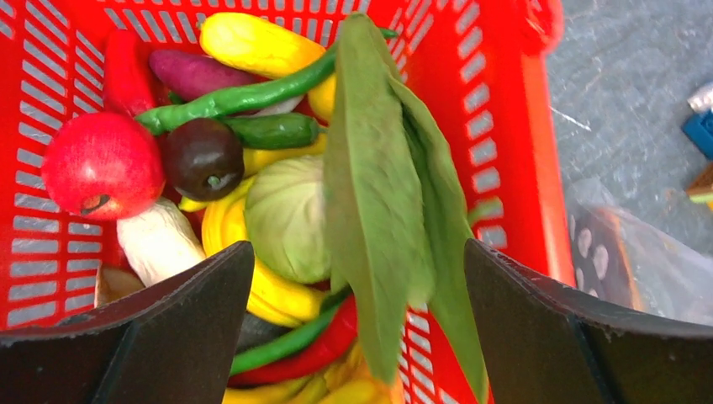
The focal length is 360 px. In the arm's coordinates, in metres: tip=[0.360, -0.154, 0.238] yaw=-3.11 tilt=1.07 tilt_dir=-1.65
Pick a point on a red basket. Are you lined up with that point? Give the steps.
Red basket: pixel (471, 46)
Going straight down, the gripper lands at: (337, 254)
Offset right in the image ≈ 0.071 m
Offset up in the image ≈ 0.116 m
Image right, in the arm's axes = (cos(yaw), sin(yaw)) = (cos(-3.11), sin(-3.11)) = (-1.000, -0.032)
Image up, in the arm's axes = (-sin(yaw), cos(yaw)) = (0.032, -1.000)
Move = offset right · image right + offset up · image up = 0.071 · (-1.000, -0.032) + 0.116 · (0.032, -1.000) = (-0.067, -0.118) m
Target = tip + move = (0.360, -0.154) + (-0.067, -0.118) = (0.293, -0.272) m
Distance to move = √((-0.067)² + (-0.118)²) = 0.136 m
Lined up (within 0.02 m)? 0.136 ≥ 0.02, so no
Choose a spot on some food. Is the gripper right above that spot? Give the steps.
Food: pixel (102, 172)
Going straight down, the gripper lands at: (337, 254)
Offset right in the image ≈ -0.151 m
Offset up in the image ≈ 0.057 m
Image right, in the arm's axes = (cos(yaw), sin(yaw)) = (cos(-3.11), sin(-3.11)) = (-1.000, -0.032)
Image up, in the arm's axes = (-sin(yaw), cos(yaw)) = (0.032, -1.000)
Move = offset right · image right + offset up · image up = -0.151 · (-1.000, -0.032) + 0.057 · (0.032, -1.000) = (0.153, -0.052) m
Target = tip + move = (0.360, -0.154) + (0.153, -0.052) = (0.513, -0.206) m
Distance to move = √(0.153² + (-0.052)²) = 0.162 m
Lined up (within 0.02 m)? 0.162 ≥ 0.02, so no
